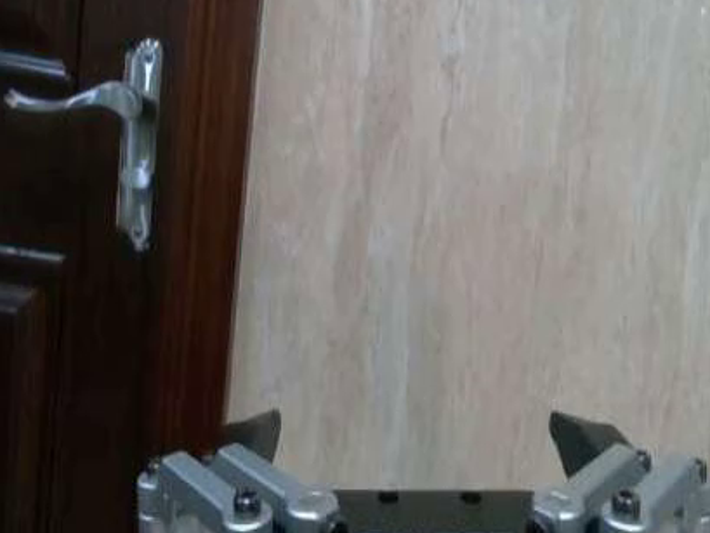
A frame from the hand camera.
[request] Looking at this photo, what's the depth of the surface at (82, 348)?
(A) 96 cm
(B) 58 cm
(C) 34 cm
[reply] (B)
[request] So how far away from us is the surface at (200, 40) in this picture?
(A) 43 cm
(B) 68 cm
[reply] (A)
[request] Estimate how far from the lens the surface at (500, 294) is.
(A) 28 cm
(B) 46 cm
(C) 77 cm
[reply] (B)
